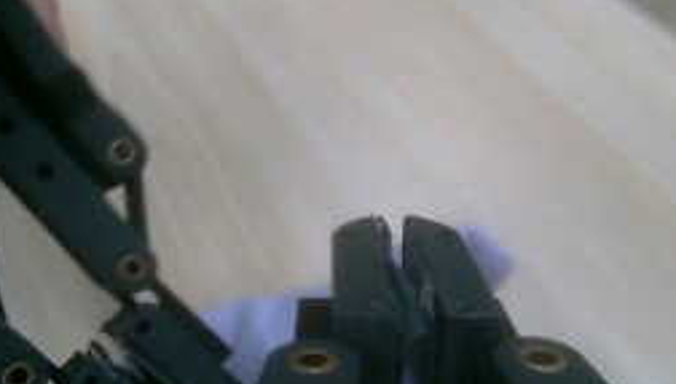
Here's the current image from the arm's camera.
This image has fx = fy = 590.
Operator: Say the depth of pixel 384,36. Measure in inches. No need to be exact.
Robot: 9 inches.
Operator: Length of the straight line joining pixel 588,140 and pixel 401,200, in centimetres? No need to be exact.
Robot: Roughly 6 centimetres in a straight line.
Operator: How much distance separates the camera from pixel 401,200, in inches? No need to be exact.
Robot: Roughly 7 inches.
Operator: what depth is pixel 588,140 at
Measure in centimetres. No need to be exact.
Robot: 19 centimetres, roughly.
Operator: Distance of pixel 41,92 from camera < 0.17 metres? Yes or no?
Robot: Yes
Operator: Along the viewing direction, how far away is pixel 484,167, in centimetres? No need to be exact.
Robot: 19 centimetres.
